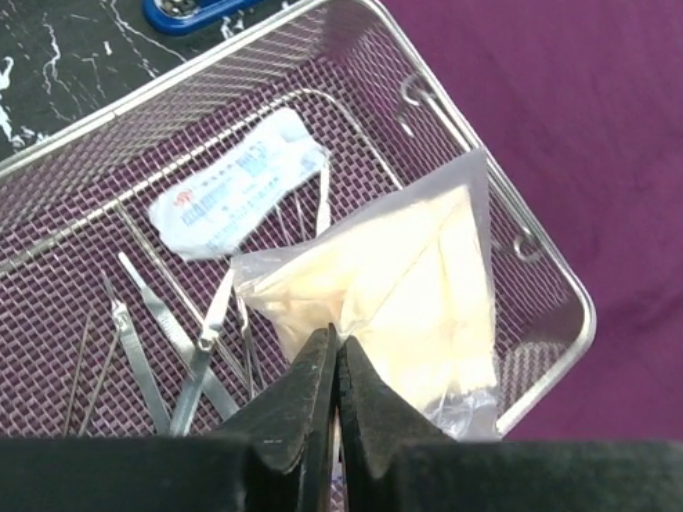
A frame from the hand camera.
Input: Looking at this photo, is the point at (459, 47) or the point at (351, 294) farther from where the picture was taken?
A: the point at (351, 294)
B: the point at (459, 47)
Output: B: the point at (459, 47)
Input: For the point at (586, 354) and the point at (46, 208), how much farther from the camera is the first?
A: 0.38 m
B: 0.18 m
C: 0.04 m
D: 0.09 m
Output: D: 0.09 m
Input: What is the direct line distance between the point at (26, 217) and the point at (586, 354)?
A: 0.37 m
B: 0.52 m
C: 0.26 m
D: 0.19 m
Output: A: 0.37 m
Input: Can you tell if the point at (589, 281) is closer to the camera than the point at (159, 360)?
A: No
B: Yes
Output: A: No
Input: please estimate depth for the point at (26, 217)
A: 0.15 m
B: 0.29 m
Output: B: 0.29 m
